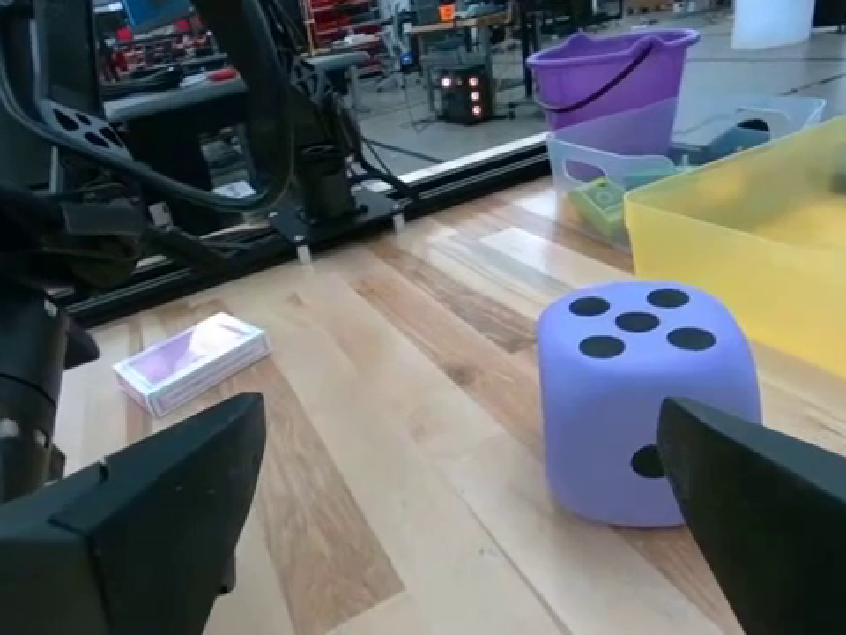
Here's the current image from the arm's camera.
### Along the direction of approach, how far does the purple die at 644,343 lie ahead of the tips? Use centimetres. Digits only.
10.6

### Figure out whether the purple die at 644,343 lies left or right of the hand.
right

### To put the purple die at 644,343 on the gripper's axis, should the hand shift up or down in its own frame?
down

